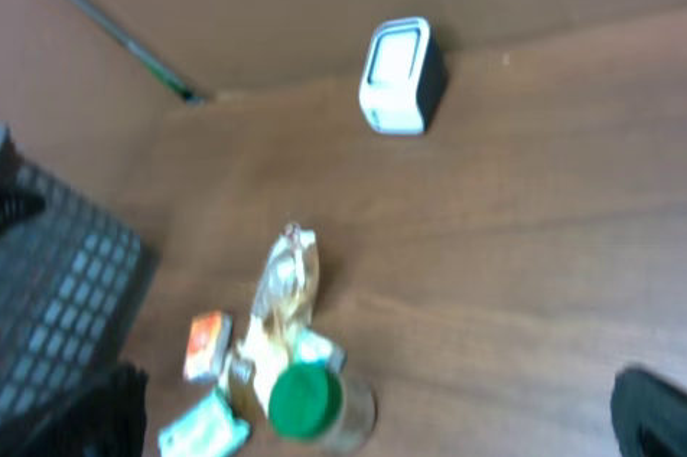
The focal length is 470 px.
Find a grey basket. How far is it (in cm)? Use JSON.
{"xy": [36, 299], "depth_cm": 60.0}
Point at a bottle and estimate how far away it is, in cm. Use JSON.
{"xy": [322, 402], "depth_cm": 39.1}
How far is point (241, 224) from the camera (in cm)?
71.3
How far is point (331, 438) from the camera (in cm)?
41.1
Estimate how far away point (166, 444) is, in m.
0.532
